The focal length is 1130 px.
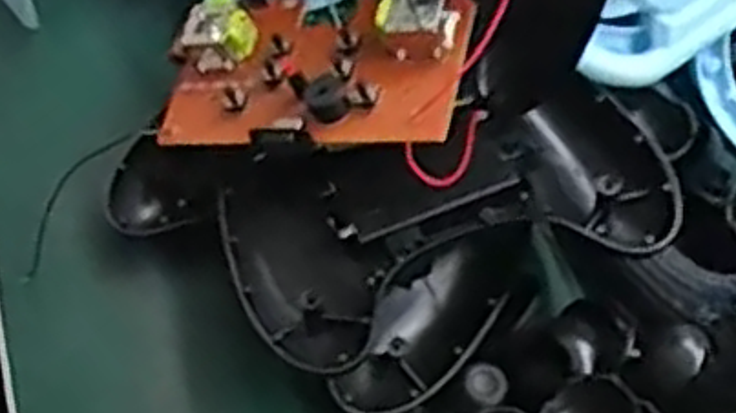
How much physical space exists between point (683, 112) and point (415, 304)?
11.1 cm

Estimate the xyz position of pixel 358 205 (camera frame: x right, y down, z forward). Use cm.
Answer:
(-0.3, 0.0, 33.4)

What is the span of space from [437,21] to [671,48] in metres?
0.10

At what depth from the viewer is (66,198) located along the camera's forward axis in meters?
0.34

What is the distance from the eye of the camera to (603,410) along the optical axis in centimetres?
30.4

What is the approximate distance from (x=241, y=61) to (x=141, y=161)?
0.147 feet

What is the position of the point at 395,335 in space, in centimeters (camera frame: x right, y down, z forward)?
(0.8, 3.8, 33.3)

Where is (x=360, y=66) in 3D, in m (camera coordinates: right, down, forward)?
(-0.002, -0.040, 0.329)

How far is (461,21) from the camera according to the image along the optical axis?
32.6 centimetres

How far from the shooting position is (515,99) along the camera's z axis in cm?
35.1

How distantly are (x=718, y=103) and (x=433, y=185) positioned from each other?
0.359 feet

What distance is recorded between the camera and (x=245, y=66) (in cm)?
34.7

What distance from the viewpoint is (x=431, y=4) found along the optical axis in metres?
0.32

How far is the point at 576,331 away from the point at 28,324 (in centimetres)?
16.6

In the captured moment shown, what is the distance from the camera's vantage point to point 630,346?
0.31 meters

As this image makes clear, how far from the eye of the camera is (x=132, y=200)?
0.35 meters

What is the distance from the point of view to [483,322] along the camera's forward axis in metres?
0.33
